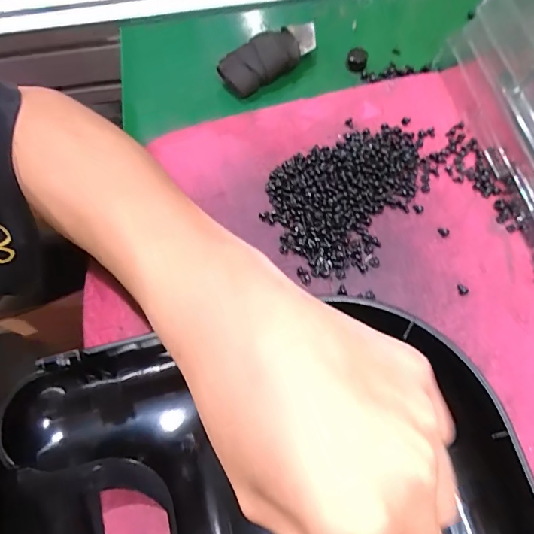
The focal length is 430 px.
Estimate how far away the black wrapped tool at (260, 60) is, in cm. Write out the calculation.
Edges: (223, 83), (315, 27)
Physical size across the line of sight ≈ 7.5 cm
Size in pixels = √((315 - 223)² + (83 - 27)²) = 108 px
Depth = focal length · physical size / size in pixels = 430 · 7.5 / 108 = 29.9 cm
